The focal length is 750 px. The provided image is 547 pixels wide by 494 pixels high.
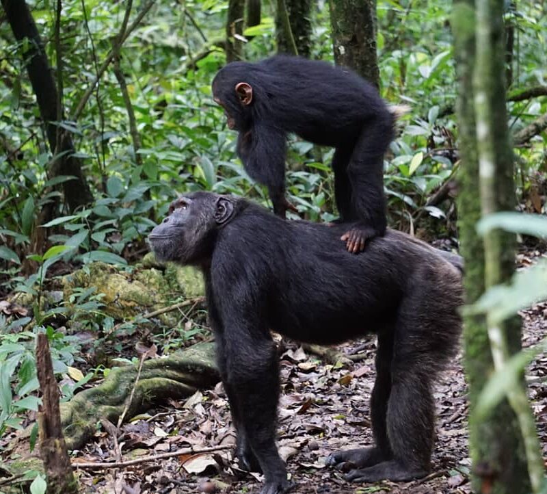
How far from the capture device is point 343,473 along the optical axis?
18.2 ft

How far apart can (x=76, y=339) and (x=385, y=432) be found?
316 centimetres

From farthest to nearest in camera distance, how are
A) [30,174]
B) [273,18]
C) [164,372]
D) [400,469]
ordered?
[273,18]
[30,174]
[164,372]
[400,469]

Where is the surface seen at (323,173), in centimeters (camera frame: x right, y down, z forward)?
(67, -100, 1023)

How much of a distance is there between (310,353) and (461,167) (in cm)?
571

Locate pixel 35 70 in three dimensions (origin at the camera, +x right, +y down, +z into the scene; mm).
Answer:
(-3114, -2301, 9828)

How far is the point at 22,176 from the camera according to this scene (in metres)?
10.4

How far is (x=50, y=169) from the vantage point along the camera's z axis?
9.66 meters

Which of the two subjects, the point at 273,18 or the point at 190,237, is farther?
the point at 273,18

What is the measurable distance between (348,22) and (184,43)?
814cm

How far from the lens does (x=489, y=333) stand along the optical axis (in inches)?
96.0

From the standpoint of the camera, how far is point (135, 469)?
5535 millimetres

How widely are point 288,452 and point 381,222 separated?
1.93 m

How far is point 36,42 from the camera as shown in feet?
31.7

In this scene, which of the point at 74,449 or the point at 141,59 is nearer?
the point at 74,449

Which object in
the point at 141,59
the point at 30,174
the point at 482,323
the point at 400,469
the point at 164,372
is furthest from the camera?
the point at 141,59

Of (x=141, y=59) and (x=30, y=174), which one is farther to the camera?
(x=141, y=59)

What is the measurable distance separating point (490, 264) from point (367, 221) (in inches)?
147

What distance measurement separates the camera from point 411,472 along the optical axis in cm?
520

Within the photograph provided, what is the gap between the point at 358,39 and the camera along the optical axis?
8.05 metres

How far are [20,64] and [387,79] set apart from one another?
5.80 metres

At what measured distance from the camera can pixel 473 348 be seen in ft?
8.41

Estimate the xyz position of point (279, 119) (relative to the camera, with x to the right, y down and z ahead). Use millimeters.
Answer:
(56, -1109, 6539)
